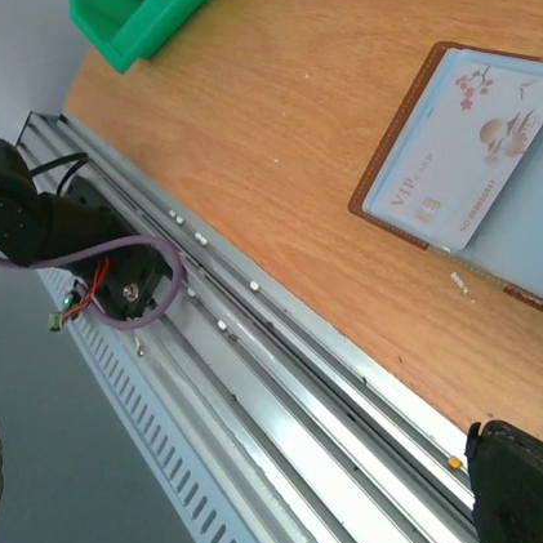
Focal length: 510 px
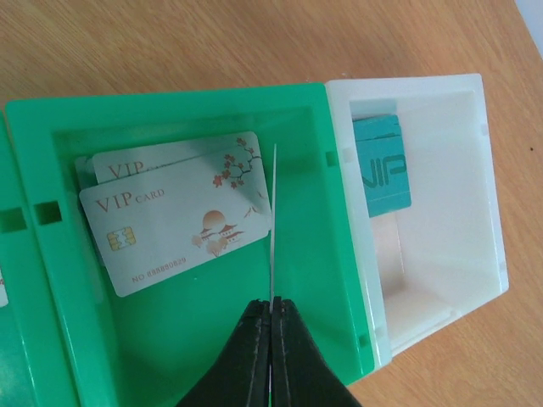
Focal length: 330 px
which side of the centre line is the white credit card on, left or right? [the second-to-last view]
Right.
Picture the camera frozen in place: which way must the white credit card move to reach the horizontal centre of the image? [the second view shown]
Right.
